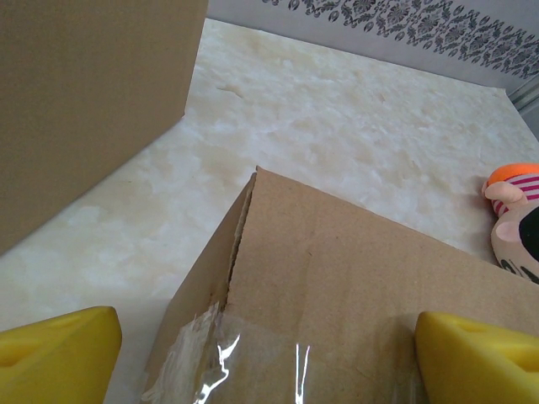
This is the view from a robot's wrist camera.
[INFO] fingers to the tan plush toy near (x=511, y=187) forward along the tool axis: 0.286 metres
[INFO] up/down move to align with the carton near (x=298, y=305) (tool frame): up 0.012 metres
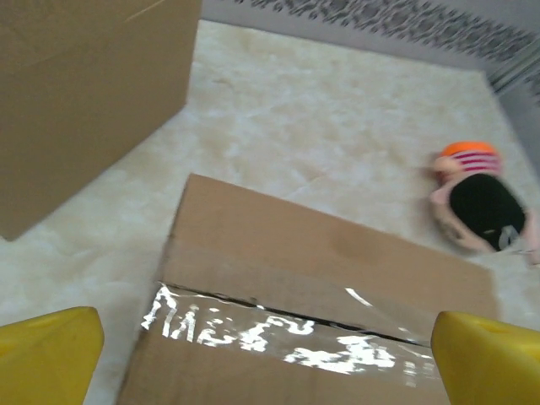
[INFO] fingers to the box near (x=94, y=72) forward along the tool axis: 0.171 metres
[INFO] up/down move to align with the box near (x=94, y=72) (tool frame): up 0.055 metres
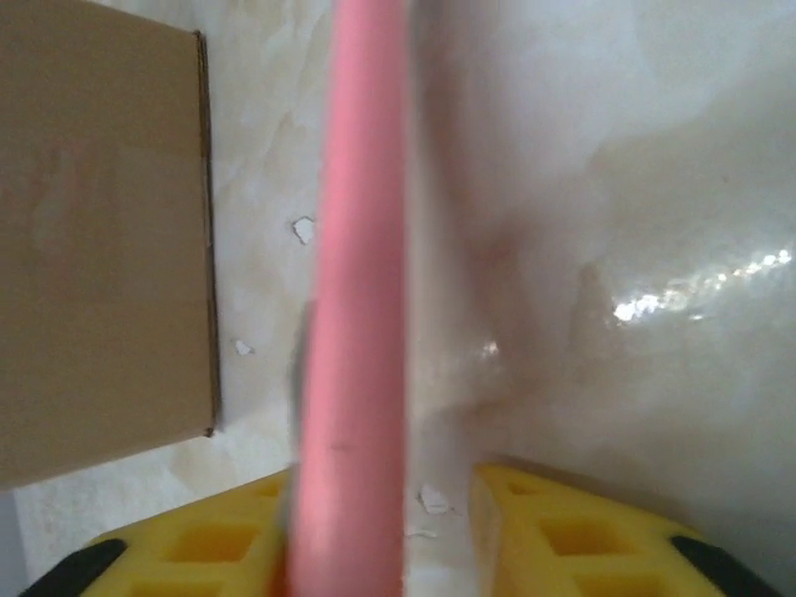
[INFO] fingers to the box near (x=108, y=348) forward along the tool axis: 0.055 metres
